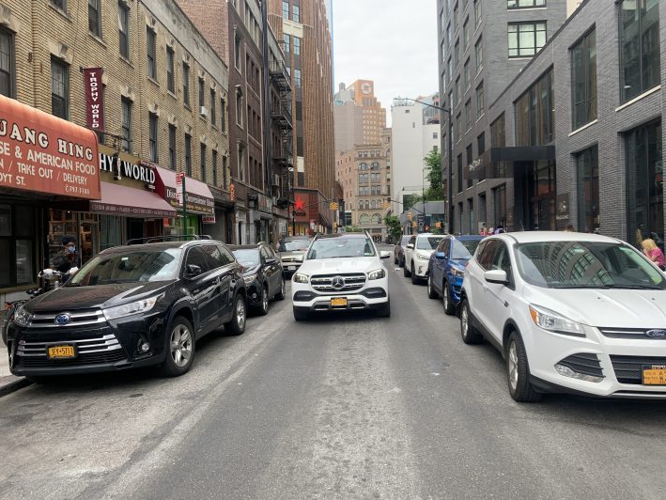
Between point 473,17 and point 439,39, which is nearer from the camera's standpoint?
point 473,17

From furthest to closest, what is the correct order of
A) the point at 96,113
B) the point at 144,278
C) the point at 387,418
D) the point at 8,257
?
1. the point at 96,113
2. the point at 8,257
3. the point at 144,278
4. the point at 387,418

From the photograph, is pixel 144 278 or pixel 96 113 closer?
pixel 144 278

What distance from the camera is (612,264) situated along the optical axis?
5.57 meters

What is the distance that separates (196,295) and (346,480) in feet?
14.0

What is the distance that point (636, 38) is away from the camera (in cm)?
1392

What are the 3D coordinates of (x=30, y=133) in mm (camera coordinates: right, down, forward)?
(-5956, -2284, 9861)

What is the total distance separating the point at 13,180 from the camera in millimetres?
9213

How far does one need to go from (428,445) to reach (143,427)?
8.45 feet

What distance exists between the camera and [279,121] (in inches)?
1742

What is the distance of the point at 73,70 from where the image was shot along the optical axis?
13329 mm

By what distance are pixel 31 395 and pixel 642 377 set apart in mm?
6334

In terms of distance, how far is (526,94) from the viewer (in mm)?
24119

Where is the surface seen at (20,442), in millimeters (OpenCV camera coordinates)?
(-2763, 1697, 4423)

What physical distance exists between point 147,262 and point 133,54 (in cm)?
1291

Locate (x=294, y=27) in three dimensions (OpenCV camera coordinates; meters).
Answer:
(-5.28, -30.45, 68.68)

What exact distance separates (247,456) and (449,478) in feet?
5.00

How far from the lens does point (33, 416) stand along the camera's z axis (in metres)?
5.11

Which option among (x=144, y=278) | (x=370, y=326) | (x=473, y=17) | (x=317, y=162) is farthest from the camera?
(x=317, y=162)

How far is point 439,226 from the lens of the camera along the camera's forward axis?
42.7 meters

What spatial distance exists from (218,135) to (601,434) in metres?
25.8

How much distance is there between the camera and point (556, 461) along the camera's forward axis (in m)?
3.67

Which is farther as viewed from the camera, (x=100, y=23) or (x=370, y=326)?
(x=100, y=23)
